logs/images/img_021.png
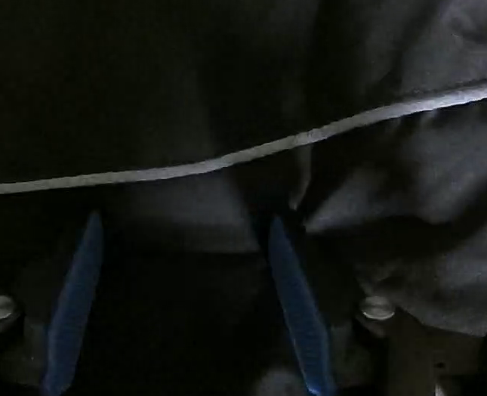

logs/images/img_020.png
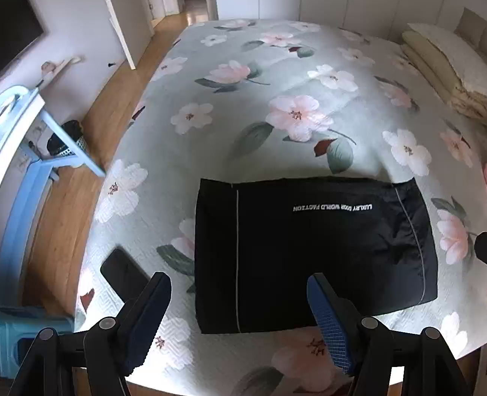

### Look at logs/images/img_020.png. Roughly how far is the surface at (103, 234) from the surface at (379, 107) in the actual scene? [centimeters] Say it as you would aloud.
one hundred three centimetres

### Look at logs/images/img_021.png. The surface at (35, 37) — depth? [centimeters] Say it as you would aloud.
eleven centimetres

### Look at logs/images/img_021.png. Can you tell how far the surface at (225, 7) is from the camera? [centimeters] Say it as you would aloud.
twelve centimetres

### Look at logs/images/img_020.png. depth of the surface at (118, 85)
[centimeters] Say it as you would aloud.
one hundred eighty-three centimetres

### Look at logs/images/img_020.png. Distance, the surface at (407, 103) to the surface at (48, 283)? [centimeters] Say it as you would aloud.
two hundred thirteen centimetres

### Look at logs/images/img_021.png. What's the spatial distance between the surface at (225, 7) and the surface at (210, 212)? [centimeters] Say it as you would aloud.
six centimetres

